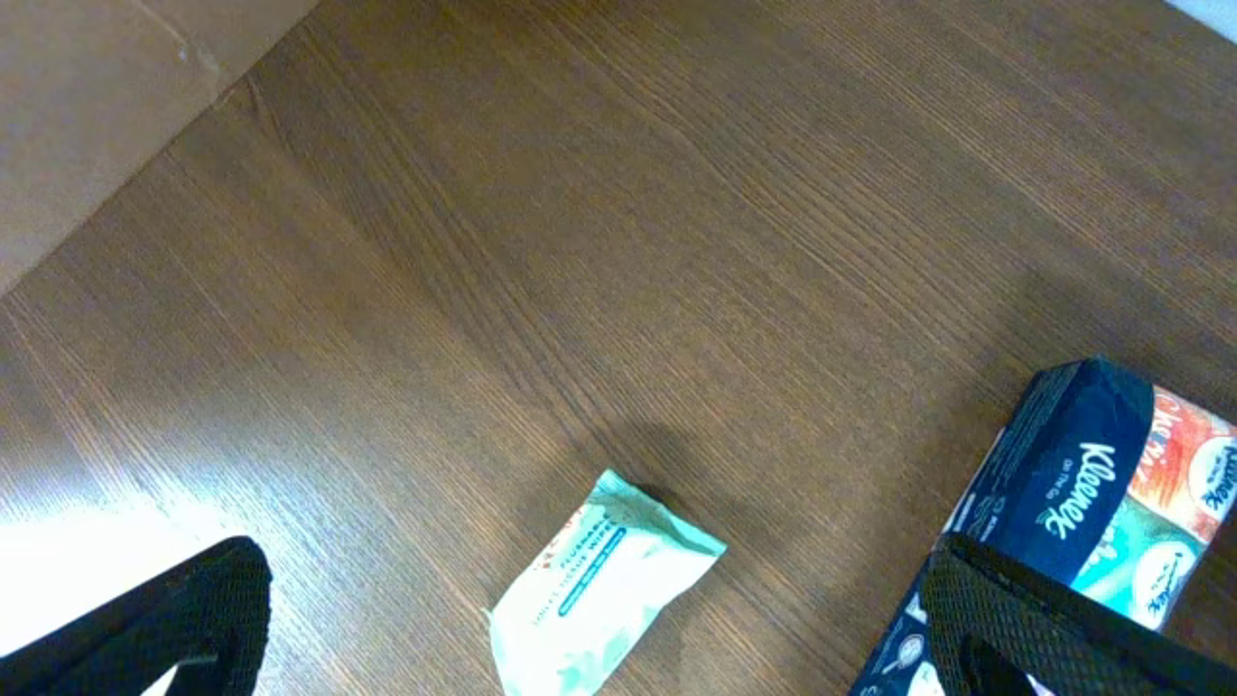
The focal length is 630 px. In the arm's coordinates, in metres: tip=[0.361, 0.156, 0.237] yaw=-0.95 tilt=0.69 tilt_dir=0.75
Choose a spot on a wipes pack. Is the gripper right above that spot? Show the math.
Wipes pack: pixel (625, 557)
Going straight down, the gripper lands at: (665, 520)
Error right in the picture ≈ -0.018 m
Error up in the picture ≈ -0.017 m
Picture right, in the arm's axes = (cos(yaw), sin(yaw)) = (cos(-0.95), sin(-0.95)) = (0.582, -0.813)
Picture up, in the arm's axes = (-sin(yaw), cos(yaw)) = (0.813, 0.582)
Move = error right × picture right + error up × picture up = -0.018 × (0.582, -0.813) + (-0.017) × (0.813, 0.582) = (-0.024, 0.005) m
New position = tip + move = (0.361, 0.156) + (-0.024, 0.005) = (0.337, 0.161) m
Distance to move = √((-0.024)² + 0.005²) = 0.025 m
Lined up (within 0.02 m)? 0.025 ≥ 0.02, so no
